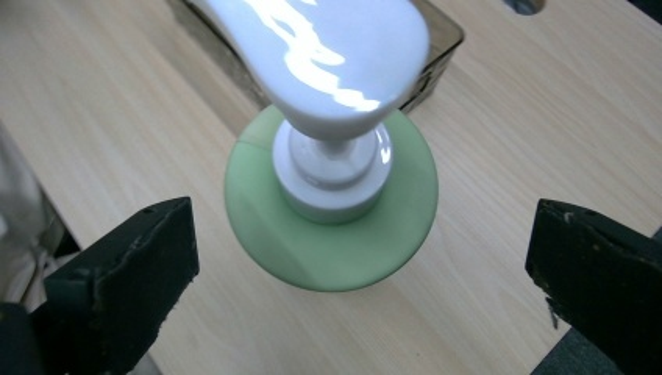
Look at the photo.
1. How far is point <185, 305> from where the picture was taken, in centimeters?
about 28.2 cm
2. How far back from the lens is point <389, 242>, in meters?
about 0.121 m
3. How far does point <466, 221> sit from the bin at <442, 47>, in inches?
about 6.1 in
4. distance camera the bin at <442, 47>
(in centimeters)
about 29.5 cm
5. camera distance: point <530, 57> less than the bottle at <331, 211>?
no
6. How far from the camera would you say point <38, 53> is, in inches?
about 14.0 in
